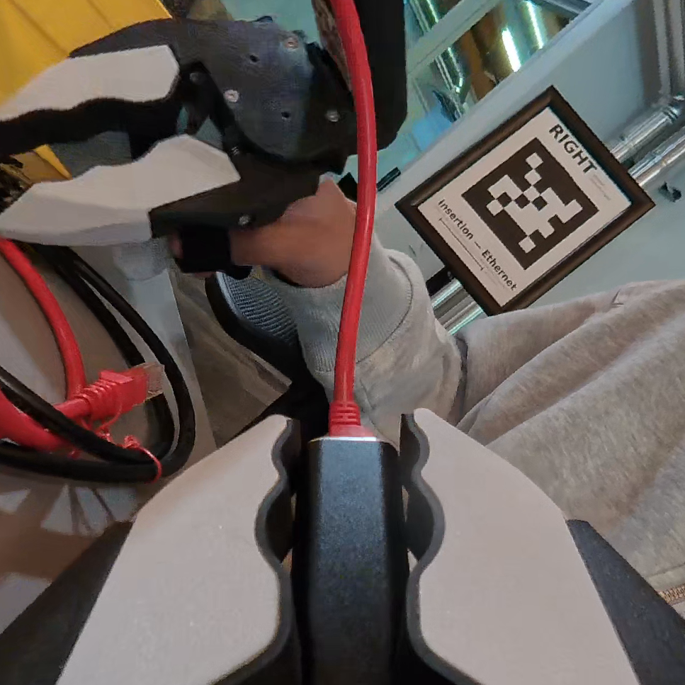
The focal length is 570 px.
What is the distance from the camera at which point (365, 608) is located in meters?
0.09

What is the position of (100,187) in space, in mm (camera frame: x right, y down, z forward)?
(-90, -54, 234)

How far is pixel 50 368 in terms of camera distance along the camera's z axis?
0.21 meters

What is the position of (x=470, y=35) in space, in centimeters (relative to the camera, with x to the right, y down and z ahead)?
(89.9, -204.1, 449.1)

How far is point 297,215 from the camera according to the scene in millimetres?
300

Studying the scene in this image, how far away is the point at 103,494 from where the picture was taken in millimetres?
181

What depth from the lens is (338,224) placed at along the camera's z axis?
31.6 centimetres

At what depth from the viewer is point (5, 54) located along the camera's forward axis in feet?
1.02

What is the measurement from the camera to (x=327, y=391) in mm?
403

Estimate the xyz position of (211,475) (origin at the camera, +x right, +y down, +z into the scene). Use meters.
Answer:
(-0.024, 0.025, 0.102)

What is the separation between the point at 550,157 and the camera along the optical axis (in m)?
0.94

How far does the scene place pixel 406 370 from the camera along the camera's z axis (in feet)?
1.29
